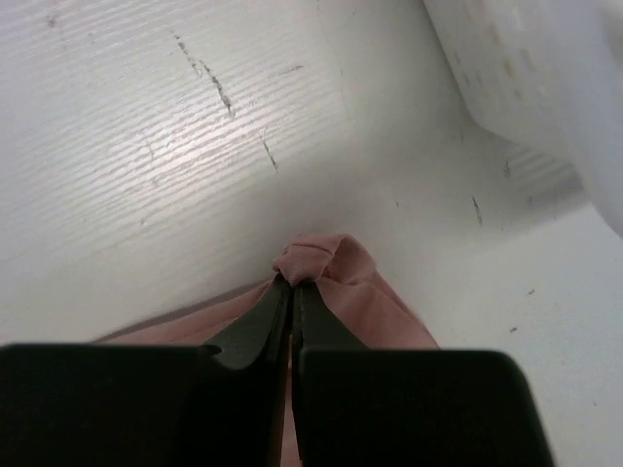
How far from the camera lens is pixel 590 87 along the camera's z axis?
0.075 metres

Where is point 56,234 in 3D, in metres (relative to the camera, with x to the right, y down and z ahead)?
(-0.109, -0.002, 0.162)

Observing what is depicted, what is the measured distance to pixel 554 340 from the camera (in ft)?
0.675

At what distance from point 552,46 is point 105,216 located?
166 mm

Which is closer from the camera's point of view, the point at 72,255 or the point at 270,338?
the point at 270,338

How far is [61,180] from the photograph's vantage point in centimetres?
15.9

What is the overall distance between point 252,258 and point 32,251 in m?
0.094

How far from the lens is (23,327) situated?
166 millimetres

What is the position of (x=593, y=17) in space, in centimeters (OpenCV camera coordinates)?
(5.6, -4.4, 7.5)

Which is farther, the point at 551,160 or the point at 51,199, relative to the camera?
the point at 551,160

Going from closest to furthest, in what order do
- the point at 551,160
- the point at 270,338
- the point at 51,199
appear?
1. the point at 270,338
2. the point at 51,199
3. the point at 551,160

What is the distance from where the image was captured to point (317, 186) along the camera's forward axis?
17.4 cm

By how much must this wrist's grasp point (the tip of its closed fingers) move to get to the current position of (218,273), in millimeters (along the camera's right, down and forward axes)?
(-36, -1, 25)

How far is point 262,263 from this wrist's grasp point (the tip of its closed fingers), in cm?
3.2

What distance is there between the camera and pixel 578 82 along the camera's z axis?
0.076 meters

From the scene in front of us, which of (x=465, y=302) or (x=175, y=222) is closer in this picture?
(x=175, y=222)

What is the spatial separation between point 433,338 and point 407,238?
0.055m

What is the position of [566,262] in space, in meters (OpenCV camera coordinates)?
(0.134, 0.012, 0.199)

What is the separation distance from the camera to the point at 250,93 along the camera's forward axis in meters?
0.164

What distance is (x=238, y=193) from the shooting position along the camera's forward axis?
0.170 metres

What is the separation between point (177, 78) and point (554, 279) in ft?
0.686

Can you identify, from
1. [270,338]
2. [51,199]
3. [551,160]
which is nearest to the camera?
[270,338]

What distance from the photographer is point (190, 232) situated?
6.67 inches

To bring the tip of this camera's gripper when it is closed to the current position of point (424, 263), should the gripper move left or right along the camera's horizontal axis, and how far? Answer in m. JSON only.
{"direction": "right", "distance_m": 0.062}

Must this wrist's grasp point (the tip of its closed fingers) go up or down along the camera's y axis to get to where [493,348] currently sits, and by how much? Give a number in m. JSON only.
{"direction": "down", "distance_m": 0.042}

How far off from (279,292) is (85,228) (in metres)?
0.101

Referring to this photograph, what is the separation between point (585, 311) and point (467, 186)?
0.101 m
